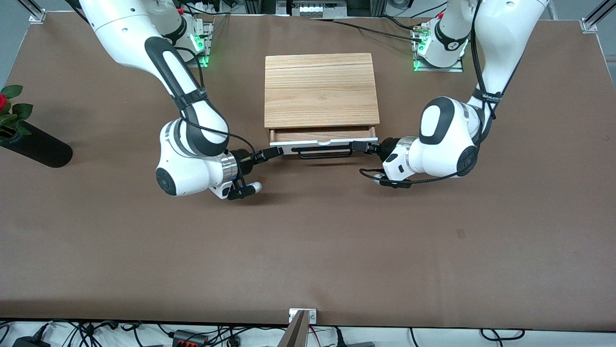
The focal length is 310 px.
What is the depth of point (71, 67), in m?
1.261
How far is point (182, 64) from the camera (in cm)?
64.2
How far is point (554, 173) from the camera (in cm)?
111.5
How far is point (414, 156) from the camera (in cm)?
73.7
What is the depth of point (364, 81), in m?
0.989
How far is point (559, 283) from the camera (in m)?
0.996
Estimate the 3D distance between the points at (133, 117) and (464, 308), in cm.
132.8
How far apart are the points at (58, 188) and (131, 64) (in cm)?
75.8
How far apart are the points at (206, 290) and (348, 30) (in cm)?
112.7
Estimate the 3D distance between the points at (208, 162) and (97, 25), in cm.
33.9
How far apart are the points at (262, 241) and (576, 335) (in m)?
1.011
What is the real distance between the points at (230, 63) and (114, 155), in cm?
55.9
